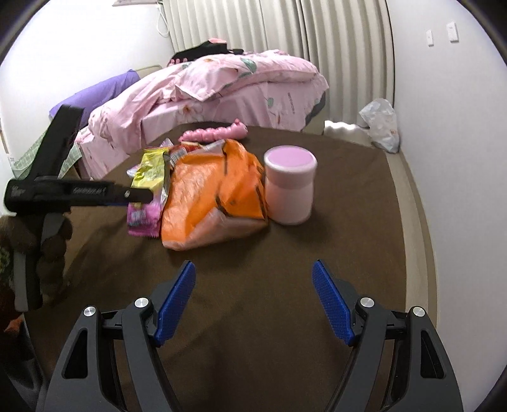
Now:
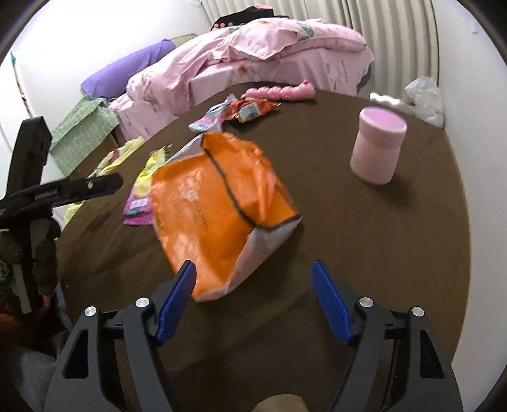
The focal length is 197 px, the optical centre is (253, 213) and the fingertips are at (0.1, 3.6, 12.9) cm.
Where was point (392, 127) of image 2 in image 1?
[298, 166]
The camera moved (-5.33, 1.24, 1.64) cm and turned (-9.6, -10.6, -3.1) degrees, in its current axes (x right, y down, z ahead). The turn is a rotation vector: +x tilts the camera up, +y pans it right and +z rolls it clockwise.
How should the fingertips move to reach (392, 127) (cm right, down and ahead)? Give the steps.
Match in image 1: (298, 166)
Lens distortion: too large to triangulate
Depth by eye ≈ 12.8 cm
Right of the camera ≈ 12.2 cm
Down from the camera ≈ -7.6 cm
Offset = (right, down, depth) - fingertips = (12.2, -7.6, 12.8) - (0.1, 3.6, 12.9) = (12.1, -11.2, -0.1) cm
Would the fingertips close on that exact spot? no
